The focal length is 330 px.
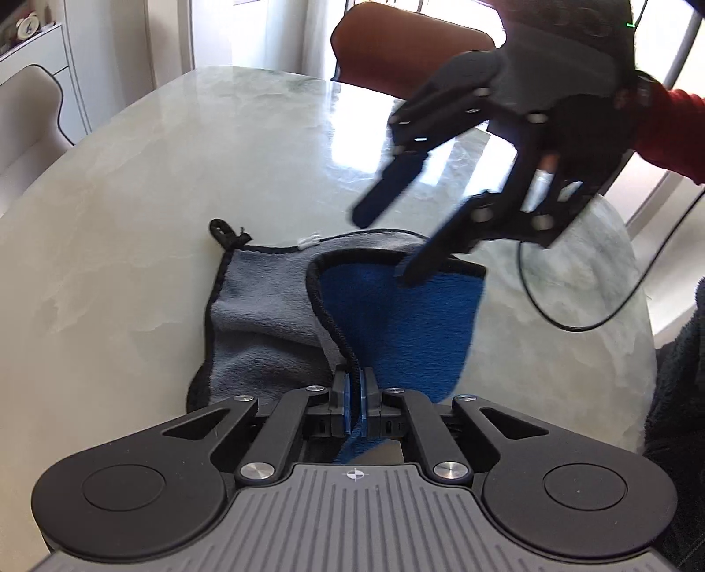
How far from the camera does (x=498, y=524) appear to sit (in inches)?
1.81

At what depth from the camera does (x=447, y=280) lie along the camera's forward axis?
0.193 metres

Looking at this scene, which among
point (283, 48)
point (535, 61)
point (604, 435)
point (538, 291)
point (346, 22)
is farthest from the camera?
point (283, 48)

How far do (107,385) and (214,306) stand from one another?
0.351 ft

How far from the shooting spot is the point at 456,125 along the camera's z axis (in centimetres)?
17.7

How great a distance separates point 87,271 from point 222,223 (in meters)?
0.143

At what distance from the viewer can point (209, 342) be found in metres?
0.226

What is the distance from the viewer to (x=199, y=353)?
0.730 feet

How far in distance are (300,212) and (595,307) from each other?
1.123 ft

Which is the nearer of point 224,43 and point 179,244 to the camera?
point 179,244

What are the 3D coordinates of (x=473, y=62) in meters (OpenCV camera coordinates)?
(0.074, -0.147, 0.158)

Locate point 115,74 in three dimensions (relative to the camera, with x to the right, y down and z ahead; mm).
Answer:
(-911, -872, 806)

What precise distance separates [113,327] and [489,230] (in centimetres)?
27.4

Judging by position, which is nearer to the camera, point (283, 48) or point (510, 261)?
point (510, 261)

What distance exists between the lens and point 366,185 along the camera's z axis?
34.5 cm

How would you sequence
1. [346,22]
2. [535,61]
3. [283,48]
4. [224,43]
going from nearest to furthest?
[535,61] → [346,22] → [224,43] → [283,48]

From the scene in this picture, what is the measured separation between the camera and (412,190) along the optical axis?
1.155 feet

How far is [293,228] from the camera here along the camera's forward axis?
0.981 ft

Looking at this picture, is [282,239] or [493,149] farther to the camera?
[493,149]

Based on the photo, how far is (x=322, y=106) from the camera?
1.447ft

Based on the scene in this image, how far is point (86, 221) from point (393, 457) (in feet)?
1.225

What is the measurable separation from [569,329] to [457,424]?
0.274 meters

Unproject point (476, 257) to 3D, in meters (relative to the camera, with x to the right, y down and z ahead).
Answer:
(0.121, -0.043, 0.311)
